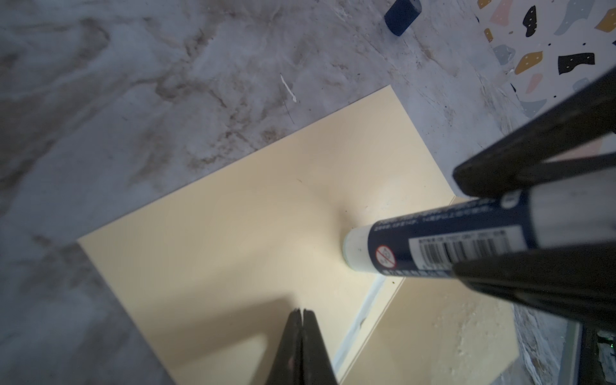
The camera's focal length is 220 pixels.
Q: The blue cap @ <401, 14> is how far from the camera?
A: I'd estimate 8.3 inches.
Q: Tell me the distance from the viewpoint to the spot at pixel <69, 113>.
A: Close to 3.2 inches.
Q: Check whether the distance from the camera to the spot at pixel <356, 215> exceeds 13 inches.
A: No
Q: Which of the spot at pixel <249, 188> or the spot at pixel <427, 246> is the shorter distance from the camera?
A: The spot at pixel <427, 246> is closest.
Q: Tell me how far into the scene the spot at pixel <219, 257> sits, measured from the camera.
A: Approximately 3.6 inches.
Q: How far away does the spot at pixel <249, 208> sit from the point where this was shot?
A: Its depth is about 4.0 inches.
Q: Estimate the camera's range to the spot at pixel <408, 218>.
A: 3.4 inches, roughly.
